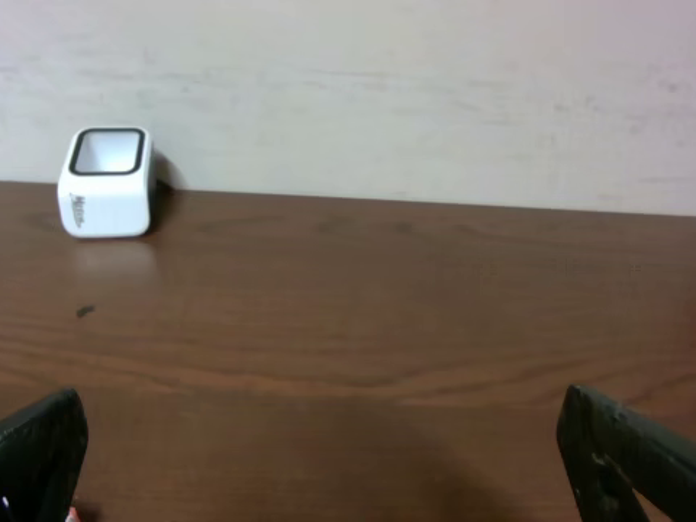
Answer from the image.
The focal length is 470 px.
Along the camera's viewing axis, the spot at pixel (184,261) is 0.450 metres out.
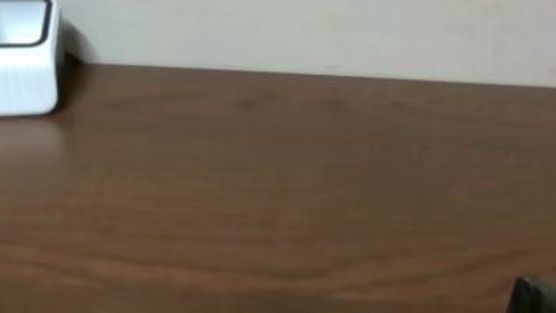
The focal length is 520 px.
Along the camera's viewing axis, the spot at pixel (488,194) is 0.435 metres out.
